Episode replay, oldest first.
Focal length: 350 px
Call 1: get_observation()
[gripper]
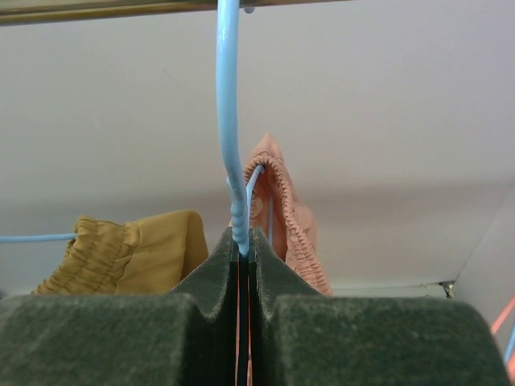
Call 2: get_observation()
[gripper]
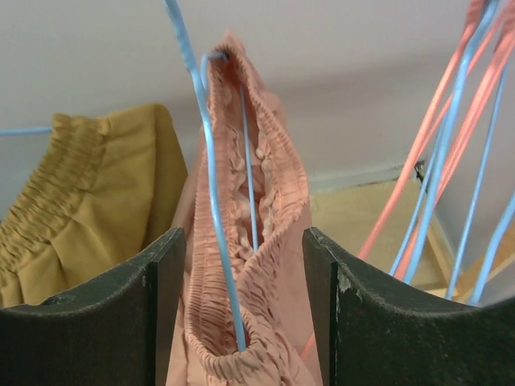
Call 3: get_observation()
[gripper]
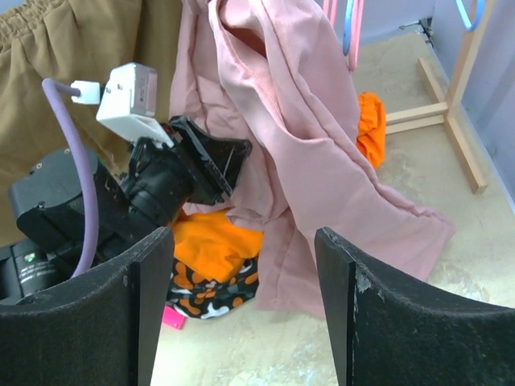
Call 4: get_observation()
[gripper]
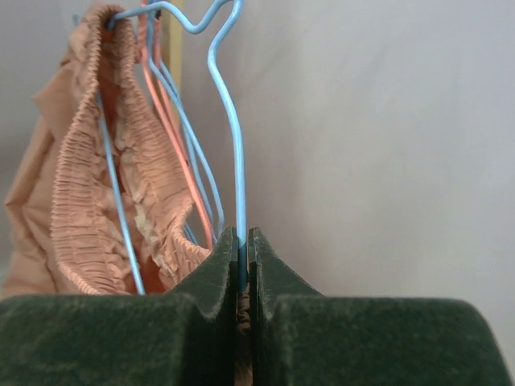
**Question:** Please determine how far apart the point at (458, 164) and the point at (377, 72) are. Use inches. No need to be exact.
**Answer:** 4 inches

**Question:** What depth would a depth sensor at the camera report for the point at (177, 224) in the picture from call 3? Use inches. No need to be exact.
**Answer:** 20 inches

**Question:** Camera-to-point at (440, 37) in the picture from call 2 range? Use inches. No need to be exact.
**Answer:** 18 inches

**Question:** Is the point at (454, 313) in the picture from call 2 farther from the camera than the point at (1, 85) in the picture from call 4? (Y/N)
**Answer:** N

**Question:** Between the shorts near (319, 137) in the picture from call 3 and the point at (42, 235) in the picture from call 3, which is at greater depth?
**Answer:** the point at (42, 235) in the picture from call 3

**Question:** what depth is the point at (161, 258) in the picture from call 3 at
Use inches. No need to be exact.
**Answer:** 5 inches

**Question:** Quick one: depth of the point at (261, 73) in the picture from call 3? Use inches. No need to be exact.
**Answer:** 8 inches

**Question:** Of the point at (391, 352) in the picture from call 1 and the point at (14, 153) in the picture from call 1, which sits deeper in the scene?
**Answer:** the point at (14, 153) in the picture from call 1

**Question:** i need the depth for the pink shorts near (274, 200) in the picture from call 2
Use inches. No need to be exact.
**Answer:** 11 inches

